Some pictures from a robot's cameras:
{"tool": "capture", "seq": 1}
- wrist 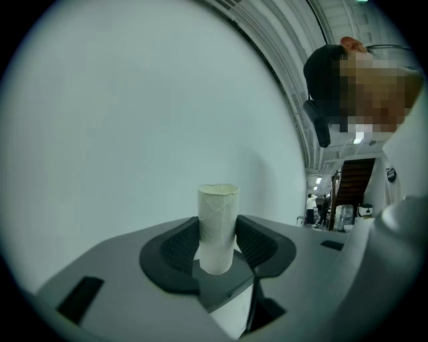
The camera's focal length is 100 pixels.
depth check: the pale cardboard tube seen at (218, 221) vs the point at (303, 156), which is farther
point at (303, 156)
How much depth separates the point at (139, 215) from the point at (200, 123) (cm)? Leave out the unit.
6.5
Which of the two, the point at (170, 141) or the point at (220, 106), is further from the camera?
point at (220, 106)
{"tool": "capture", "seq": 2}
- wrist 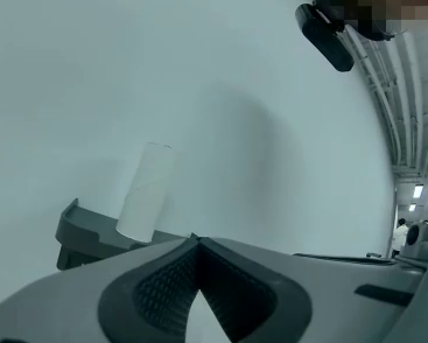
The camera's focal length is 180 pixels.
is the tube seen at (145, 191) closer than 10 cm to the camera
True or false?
false
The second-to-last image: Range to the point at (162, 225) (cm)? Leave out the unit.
6.7
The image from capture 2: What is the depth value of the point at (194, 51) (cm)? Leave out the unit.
26.2
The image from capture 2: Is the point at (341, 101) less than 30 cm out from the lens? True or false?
false
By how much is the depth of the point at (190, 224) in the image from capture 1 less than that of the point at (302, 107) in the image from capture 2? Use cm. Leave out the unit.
38.4
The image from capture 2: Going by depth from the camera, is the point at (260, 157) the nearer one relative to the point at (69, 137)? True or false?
false
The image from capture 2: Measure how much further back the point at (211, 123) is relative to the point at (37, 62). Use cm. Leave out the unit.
15.1
